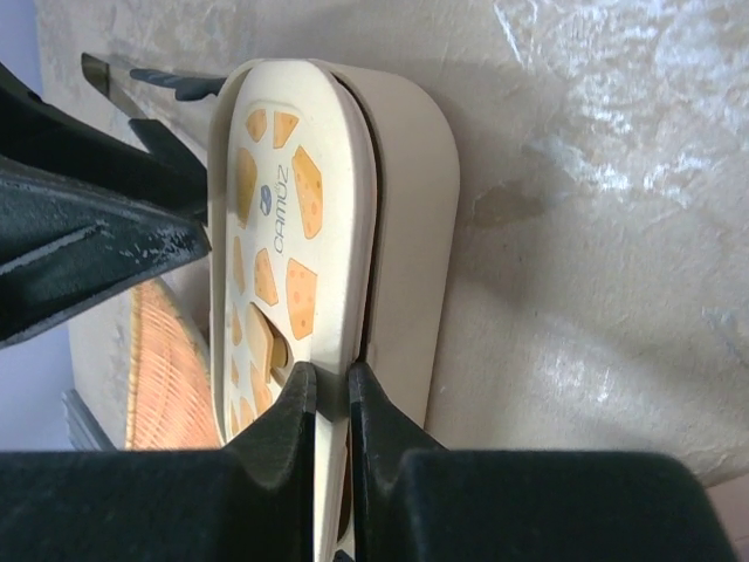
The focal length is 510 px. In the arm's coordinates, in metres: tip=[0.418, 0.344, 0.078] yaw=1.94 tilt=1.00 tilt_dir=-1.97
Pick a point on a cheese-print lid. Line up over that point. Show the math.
Cheese-print lid: pixel (287, 234)
Where the gripper would land: (405, 355)
Error right in the image ≈ -0.021 m
Error up in the image ≈ 0.041 m
Image right, in the arm's axes = (cos(yaw), sin(yaw)) = (cos(1.94), sin(1.94)) = (-0.361, 0.933)
Image up, in the arm's axes = (-sin(yaw), cos(yaw)) = (-0.933, -0.361)
Move = error right × image right + error up × image up = -0.021 × (-0.361, 0.933) + 0.041 × (-0.933, -0.361) = (-0.031, -0.034) m
Goal = tip + move = (0.418, 0.344) + (-0.031, -0.034) = (0.387, 0.310) m
Distance to move = √((-0.031)² + (-0.034)²) = 0.046 m
Lined up already (within 0.02 m)? 0.046 ≥ 0.02, so no
